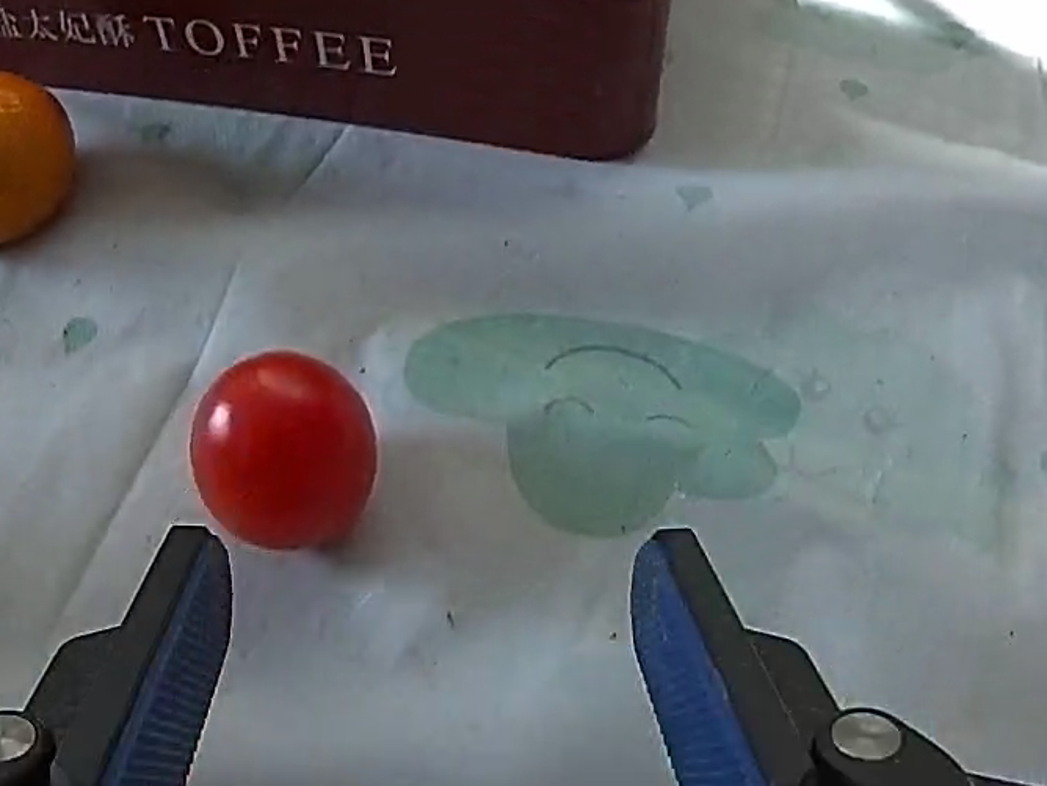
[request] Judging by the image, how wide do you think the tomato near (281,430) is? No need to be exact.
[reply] about 3cm
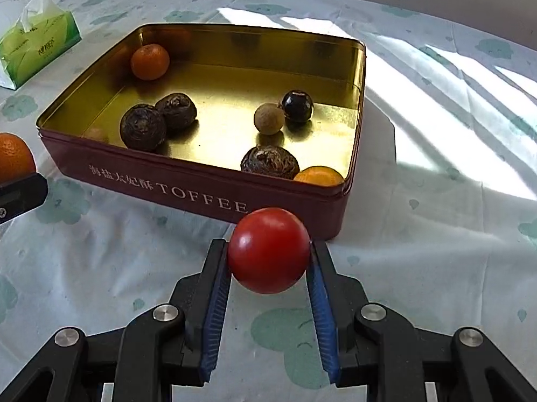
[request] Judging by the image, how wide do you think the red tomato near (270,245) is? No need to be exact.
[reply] about 3cm
